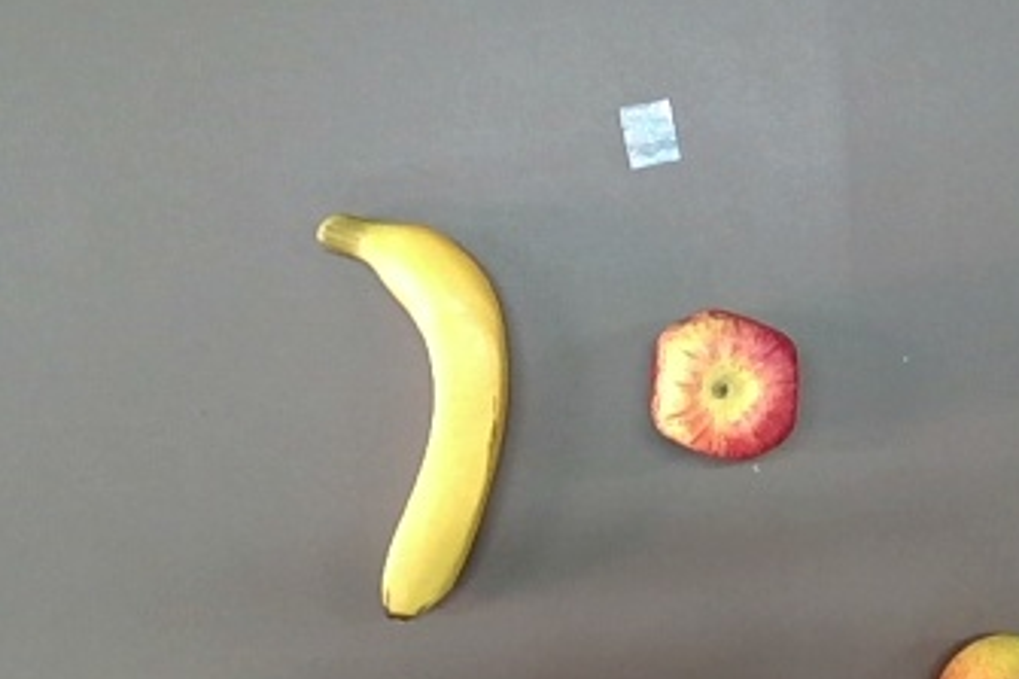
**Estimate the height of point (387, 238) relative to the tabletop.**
0.8in.

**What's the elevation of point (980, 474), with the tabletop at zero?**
0.0in.

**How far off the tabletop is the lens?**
22.4in.

